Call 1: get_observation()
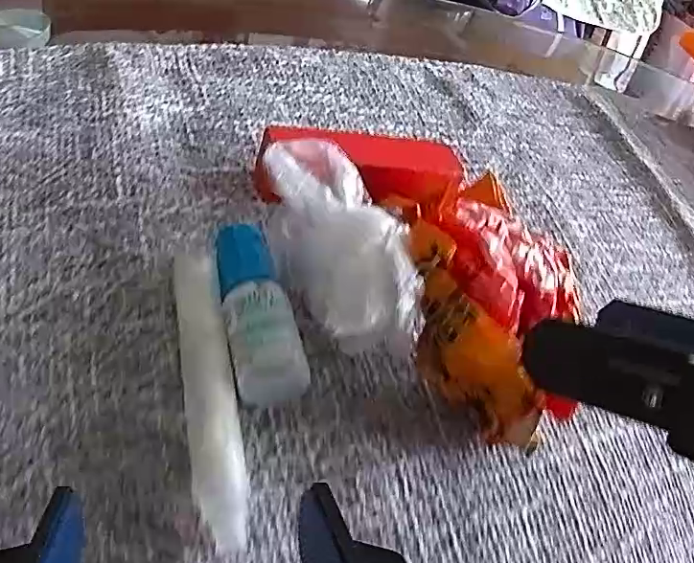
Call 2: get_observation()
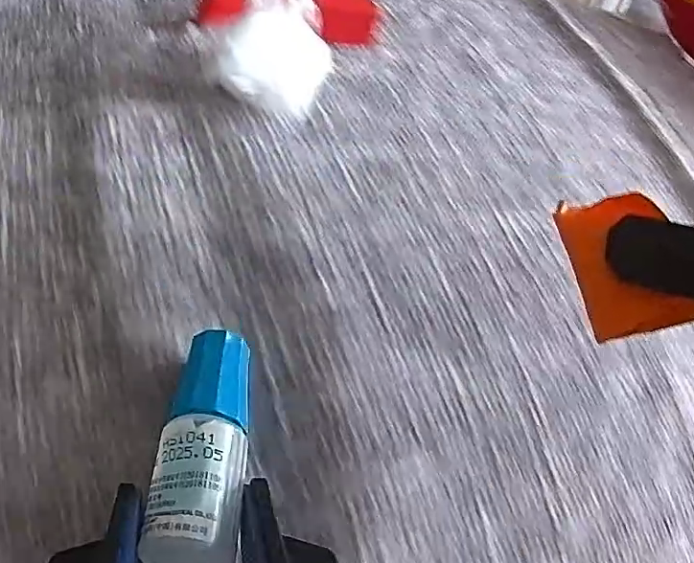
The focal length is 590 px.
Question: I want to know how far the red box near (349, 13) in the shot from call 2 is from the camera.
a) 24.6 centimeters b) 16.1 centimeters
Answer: a)

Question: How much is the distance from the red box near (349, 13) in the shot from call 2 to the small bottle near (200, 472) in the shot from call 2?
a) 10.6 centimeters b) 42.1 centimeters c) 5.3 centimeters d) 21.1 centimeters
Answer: d)

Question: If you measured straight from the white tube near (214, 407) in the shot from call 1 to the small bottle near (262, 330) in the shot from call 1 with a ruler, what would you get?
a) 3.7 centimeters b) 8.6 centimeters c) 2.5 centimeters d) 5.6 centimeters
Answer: c)

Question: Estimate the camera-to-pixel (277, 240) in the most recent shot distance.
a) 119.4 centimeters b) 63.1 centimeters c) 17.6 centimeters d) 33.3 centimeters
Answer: c)

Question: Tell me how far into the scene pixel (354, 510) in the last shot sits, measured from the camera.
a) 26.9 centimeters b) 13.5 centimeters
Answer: b)

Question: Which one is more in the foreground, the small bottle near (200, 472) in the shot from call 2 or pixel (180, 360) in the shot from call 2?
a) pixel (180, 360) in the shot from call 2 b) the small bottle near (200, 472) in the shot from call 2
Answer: b)

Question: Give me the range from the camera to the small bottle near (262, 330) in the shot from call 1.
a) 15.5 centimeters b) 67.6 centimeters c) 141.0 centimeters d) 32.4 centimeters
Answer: a)

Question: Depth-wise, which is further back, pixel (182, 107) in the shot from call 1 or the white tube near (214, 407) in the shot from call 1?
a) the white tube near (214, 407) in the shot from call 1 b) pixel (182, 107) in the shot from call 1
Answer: b)

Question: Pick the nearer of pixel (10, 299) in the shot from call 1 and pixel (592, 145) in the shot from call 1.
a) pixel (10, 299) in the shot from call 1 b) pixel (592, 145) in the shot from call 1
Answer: a)

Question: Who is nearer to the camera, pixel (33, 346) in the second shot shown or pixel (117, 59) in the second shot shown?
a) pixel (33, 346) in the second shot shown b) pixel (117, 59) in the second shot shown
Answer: a)

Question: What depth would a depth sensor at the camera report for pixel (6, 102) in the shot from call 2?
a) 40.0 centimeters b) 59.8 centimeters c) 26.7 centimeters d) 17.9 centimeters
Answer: d)

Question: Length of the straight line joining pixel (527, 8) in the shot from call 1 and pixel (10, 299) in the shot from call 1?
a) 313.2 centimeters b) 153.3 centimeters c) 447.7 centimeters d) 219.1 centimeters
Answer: b)

